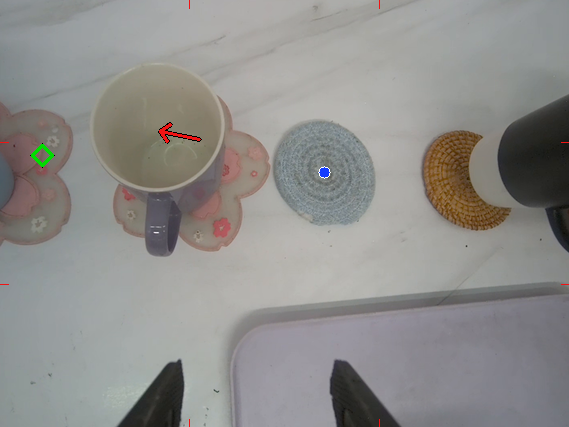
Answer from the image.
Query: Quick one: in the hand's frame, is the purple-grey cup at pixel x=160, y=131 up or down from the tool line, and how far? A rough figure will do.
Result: 46 millimeters up
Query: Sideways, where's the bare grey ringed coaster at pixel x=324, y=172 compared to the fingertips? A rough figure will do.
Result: 68 millimeters to the right
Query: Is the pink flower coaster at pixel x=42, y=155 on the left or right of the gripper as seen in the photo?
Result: left
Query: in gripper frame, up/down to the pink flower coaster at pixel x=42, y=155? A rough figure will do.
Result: 27 millimeters up
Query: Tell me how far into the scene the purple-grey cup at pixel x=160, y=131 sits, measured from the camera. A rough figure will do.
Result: 252 millimeters
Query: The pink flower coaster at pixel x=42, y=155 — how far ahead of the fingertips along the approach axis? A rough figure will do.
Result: 191 millimeters
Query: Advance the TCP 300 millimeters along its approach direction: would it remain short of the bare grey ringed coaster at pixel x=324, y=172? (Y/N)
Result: N
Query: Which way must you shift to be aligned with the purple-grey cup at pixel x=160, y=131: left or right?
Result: left
